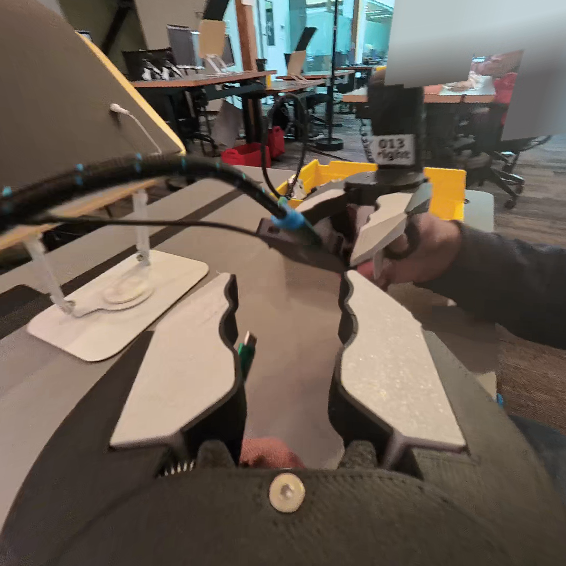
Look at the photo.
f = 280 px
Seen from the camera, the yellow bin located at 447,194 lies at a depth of 52 cm.
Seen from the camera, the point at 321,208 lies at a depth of 25 cm.
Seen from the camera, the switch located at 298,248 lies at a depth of 18 cm.
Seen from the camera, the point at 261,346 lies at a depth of 34 cm.
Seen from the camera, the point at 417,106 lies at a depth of 24 cm.
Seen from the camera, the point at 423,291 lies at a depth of 41 cm.
